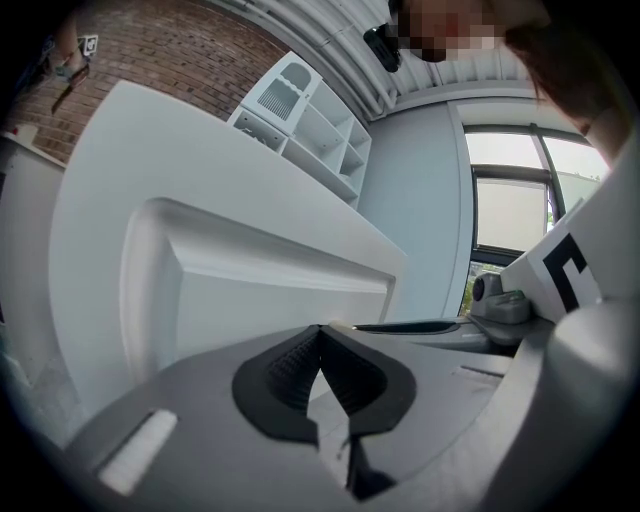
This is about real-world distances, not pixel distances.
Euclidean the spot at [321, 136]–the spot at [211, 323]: 129 cm.
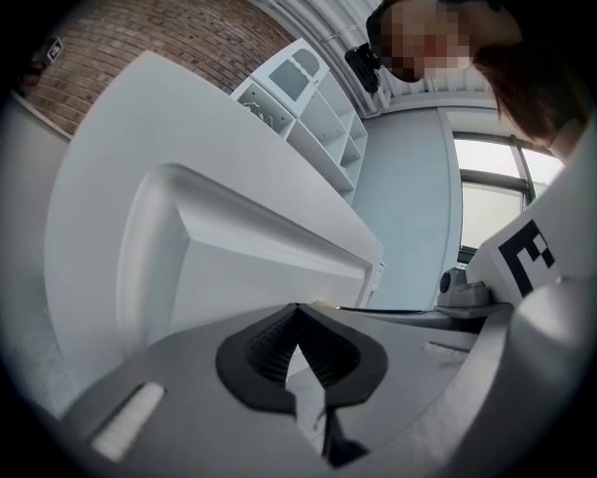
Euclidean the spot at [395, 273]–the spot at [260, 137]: 124 cm.
